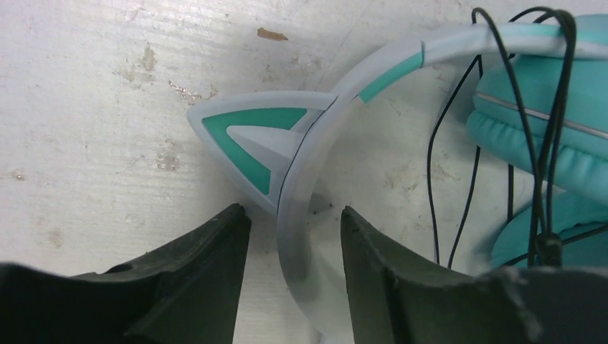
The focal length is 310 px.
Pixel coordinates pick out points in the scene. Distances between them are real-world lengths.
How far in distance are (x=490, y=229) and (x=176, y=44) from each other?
0.612ft

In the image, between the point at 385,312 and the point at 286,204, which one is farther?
the point at 286,204

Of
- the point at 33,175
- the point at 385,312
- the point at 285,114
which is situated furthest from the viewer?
the point at 33,175

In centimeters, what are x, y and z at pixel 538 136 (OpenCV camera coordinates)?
(7.4, -1.2, 9.6)

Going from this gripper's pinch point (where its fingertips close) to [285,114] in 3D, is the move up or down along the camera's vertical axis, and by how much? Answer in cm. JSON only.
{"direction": "up", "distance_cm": 3.8}

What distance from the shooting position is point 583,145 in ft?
0.290

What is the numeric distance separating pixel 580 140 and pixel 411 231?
0.305ft

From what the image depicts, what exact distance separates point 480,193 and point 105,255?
196 mm

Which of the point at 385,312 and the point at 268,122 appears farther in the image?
the point at 268,122

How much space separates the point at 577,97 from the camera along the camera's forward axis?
8.7 centimetres

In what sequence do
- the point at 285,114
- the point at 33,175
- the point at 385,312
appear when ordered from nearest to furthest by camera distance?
the point at 385,312
the point at 285,114
the point at 33,175

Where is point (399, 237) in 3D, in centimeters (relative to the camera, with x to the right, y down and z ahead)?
(5.3, 3.4, 17.0)

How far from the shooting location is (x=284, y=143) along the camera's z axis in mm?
111

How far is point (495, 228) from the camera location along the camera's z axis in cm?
17.7

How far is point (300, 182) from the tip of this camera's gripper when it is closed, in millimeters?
39

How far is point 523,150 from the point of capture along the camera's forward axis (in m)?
0.100

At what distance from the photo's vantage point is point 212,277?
0.303 ft

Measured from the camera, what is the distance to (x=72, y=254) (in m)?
0.147

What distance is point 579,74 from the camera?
3.47 inches

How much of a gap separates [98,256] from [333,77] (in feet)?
0.460

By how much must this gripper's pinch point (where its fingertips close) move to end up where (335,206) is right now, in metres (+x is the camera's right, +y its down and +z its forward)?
(0.022, -0.002, 0.008)

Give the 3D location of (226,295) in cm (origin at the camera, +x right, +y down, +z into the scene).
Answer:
(-2.6, 4.2, 10.7)

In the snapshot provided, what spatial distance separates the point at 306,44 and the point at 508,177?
5.06 inches

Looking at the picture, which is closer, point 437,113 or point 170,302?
point 170,302

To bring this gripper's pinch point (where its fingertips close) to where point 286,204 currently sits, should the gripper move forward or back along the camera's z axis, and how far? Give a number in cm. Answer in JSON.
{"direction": "back", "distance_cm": 3.2}

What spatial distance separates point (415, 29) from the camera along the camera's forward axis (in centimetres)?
13.4

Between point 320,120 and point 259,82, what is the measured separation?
43 mm
